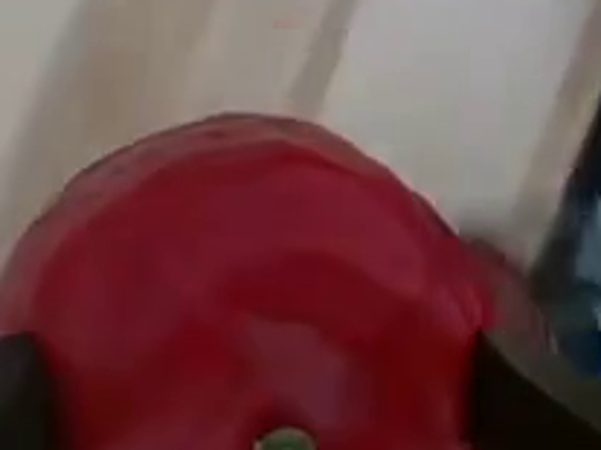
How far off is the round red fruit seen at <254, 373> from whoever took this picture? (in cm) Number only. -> 10.4
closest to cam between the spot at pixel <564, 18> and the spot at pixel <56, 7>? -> spot at pixel <56, 7>
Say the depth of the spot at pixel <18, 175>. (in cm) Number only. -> 32.6
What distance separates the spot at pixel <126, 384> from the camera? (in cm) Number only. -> 10.3
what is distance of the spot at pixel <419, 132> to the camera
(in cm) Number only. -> 40.4
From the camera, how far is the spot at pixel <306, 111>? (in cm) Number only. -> 37.7
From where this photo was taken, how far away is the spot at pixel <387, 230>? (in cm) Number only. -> 10.9
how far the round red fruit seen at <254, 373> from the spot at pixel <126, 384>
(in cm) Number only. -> 1.4
